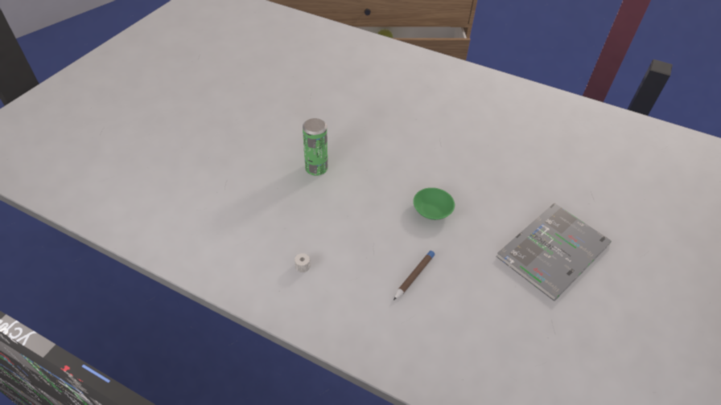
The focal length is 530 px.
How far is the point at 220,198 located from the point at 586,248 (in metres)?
0.785

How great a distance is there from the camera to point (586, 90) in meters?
2.419

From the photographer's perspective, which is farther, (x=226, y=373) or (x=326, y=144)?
(x=226, y=373)

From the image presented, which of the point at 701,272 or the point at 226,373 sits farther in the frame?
the point at 226,373

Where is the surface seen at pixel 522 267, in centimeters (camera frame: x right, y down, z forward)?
(32.3, 12.9, 105.5)

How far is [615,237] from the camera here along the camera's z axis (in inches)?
44.45

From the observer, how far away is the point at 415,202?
115.3 centimetres

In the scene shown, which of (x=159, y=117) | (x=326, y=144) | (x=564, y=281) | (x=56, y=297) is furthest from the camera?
(x=56, y=297)

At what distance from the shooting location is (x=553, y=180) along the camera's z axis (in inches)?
48.69

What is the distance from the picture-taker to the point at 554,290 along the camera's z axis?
3.350ft

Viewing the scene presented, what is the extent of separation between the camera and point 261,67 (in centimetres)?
149.9

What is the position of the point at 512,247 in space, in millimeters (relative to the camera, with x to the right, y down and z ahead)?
(312, 92, 1087)

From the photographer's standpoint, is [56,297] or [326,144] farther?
[56,297]

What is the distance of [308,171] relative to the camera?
1215 millimetres

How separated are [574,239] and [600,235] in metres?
0.060

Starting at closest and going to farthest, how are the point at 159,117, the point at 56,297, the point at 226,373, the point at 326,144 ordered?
the point at 326,144 → the point at 159,117 → the point at 226,373 → the point at 56,297

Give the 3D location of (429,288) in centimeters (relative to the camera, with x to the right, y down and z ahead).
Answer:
(13.4, 16.7, 103.1)

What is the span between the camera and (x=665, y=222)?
116.2cm

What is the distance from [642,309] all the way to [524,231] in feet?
0.862

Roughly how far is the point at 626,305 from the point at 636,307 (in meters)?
0.020

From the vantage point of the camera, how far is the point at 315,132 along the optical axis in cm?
112.2

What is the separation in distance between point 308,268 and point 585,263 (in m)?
0.555

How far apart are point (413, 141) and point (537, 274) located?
452 millimetres
